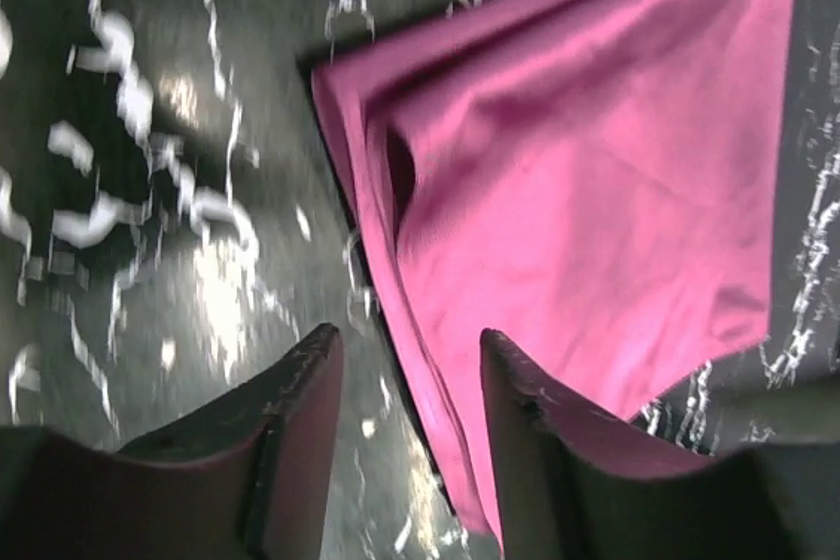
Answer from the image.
Question: distance from fingertips to the cloth near (x=554, y=154)?
Answer: 12.6 cm.

